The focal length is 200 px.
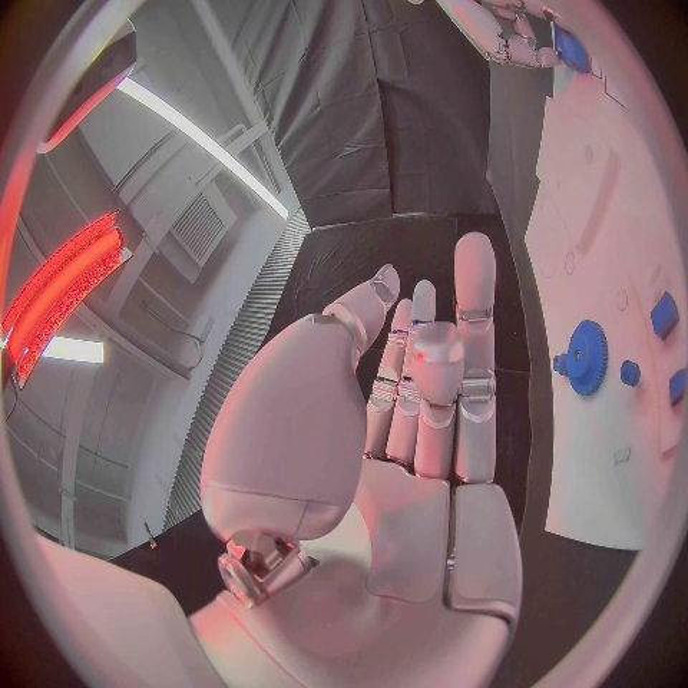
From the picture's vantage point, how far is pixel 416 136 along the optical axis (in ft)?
2.611

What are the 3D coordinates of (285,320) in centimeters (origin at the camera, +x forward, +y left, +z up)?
(113.2, 36.7, 12.2)

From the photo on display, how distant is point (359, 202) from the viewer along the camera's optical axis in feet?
3.889

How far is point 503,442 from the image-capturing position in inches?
21.82

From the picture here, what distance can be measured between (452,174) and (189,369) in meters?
2.136

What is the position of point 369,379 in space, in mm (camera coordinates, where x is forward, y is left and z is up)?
(756, -85, -104)

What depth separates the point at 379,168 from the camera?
98.6cm

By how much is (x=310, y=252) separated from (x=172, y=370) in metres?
1.345

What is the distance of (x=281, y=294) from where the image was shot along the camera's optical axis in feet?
4.107

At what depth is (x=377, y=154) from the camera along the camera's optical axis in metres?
0.924

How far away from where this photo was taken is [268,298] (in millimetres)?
1338

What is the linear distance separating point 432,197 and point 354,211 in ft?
1.723

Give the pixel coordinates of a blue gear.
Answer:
(584, 357)

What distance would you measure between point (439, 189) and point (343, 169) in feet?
1.980

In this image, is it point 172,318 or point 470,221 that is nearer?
point 470,221

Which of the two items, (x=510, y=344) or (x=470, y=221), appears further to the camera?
(x=470, y=221)

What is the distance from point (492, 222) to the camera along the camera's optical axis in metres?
0.877

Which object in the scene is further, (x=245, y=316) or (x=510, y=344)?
(x=245, y=316)
